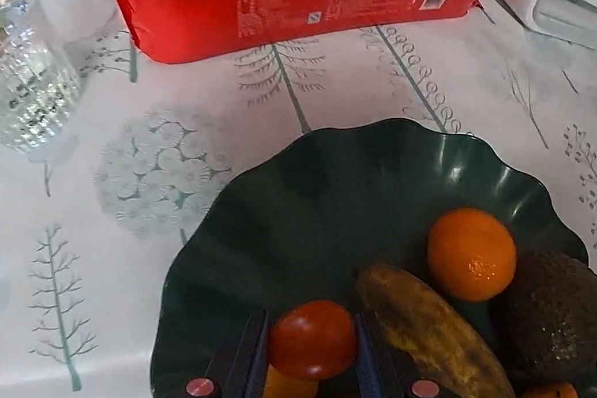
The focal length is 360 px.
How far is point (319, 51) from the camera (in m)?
0.222
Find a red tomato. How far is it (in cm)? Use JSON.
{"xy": [313, 342], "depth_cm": 10.6}
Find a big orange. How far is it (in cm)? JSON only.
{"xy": [470, 248], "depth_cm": 14.6}
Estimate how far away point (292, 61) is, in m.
0.217
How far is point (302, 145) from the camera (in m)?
0.167
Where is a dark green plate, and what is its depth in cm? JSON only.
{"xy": [342, 202], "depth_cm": 17.4}
